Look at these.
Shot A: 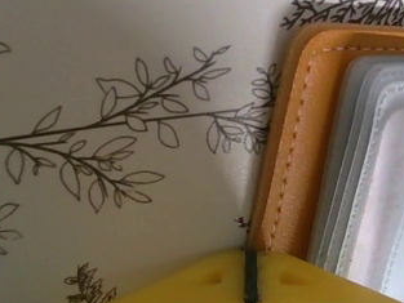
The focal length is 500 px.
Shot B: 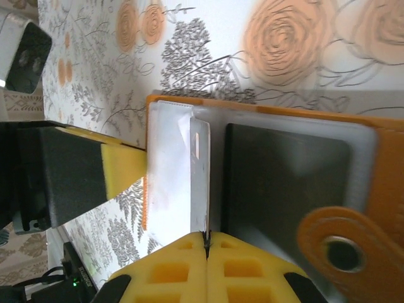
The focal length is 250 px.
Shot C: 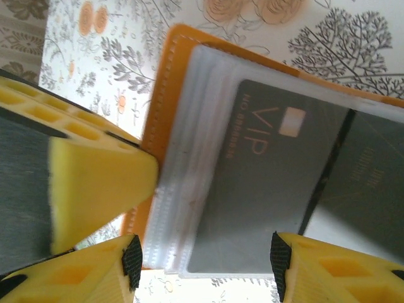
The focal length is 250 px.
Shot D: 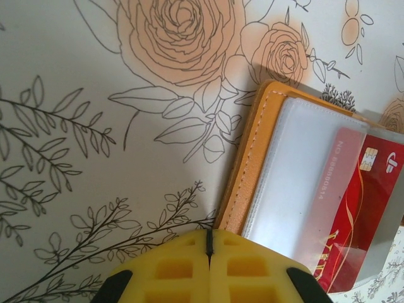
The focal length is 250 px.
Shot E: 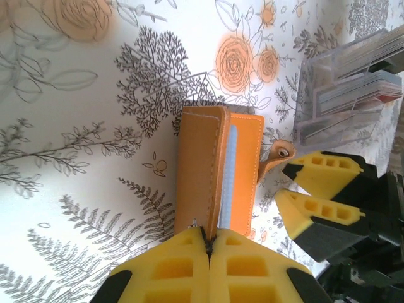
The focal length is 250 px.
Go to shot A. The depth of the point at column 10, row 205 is 73 mm.
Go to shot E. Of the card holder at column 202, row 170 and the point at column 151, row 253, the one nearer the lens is the point at column 151, row 253.
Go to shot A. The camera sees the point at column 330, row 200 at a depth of 88 mm.
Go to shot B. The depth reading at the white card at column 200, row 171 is 118 mm.
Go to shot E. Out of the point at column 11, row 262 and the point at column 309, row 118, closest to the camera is the point at column 11, row 262.
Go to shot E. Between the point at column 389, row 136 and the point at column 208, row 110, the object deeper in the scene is the point at column 389, row 136.
